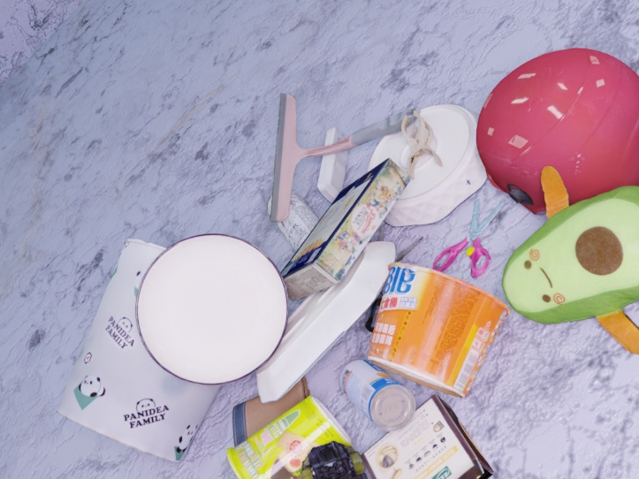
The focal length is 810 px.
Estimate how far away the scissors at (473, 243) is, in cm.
105.3
